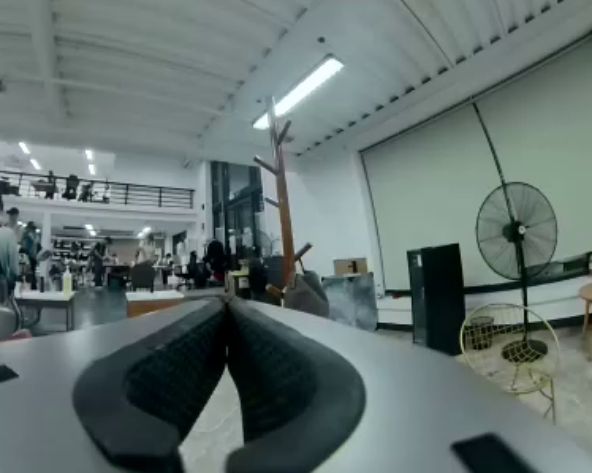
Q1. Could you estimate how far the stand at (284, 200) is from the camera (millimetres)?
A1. 822 millimetres

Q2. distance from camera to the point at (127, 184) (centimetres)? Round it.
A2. 471 centimetres

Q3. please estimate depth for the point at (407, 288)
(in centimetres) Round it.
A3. 379 centimetres

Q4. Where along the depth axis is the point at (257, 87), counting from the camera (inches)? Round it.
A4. 96 inches

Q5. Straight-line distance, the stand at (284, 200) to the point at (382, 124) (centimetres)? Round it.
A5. 344 centimetres

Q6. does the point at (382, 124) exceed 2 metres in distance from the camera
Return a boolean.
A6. True

